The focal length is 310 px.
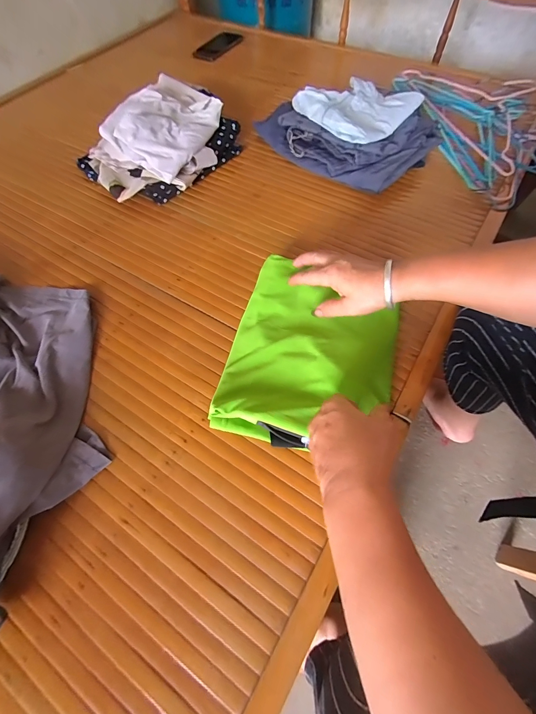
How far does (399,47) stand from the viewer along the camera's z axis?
1.227 m

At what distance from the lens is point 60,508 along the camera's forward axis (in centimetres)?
34.5

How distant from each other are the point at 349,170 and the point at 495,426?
1.992 ft

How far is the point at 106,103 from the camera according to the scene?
2.452 ft

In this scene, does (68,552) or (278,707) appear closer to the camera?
(278,707)

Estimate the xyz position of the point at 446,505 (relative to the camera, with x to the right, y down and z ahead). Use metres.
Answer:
(0.352, 0.293, 0.618)

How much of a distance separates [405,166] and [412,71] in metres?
0.383

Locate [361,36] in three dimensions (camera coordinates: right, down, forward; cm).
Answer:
(36.3, -124.0, 121.1)

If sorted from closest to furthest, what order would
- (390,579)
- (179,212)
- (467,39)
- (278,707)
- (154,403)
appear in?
(390,579), (278,707), (154,403), (179,212), (467,39)

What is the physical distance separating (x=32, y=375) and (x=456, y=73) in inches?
45.94

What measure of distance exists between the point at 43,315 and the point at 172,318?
0.622 ft

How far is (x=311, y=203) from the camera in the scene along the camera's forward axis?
56.1cm

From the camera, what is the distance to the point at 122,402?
400 millimetres

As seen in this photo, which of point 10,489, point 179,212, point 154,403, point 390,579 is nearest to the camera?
point 390,579

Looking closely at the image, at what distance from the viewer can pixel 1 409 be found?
367mm

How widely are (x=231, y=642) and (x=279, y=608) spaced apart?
0.052 metres

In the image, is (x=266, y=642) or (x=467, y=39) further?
(x=467, y=39)

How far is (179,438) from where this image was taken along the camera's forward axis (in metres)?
0.375

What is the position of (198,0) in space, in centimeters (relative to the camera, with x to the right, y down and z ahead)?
(-22.8, -117.5, 103.0)

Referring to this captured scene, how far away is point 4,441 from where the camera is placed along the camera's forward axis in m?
0.325

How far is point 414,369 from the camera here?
40.3cm

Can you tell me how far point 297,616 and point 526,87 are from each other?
1041 millimetres

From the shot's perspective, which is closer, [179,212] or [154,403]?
[154,403]
